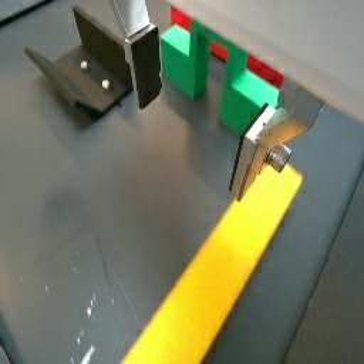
Which is closer to where the photo was taken from, point (x=283, y=302) or the fixture at (x=86, y=79)? point (x=283, y=302)
The green block at (x=185, y=64) — depth, in centimetres? Roughly is fine. 28
Which has more distance from the camera: point (x=205, y=171) or point (x=54, y=346)? point (x=205, y=171)
Check whether the distance from the camera to point (x=346, y=165) exceeds 35 cm. No
Point (x=161, y=148) is how far from the camera, in centimetres? Roughly is fine. 27
How far from the camera would you say point (x=206, y=228) is, in centimetres? Roughly is fine. 22
Distance from the green block at (x=185, y=64) to the fixture at (x=86, y=79), in centimetres? Roughly is fine. 14
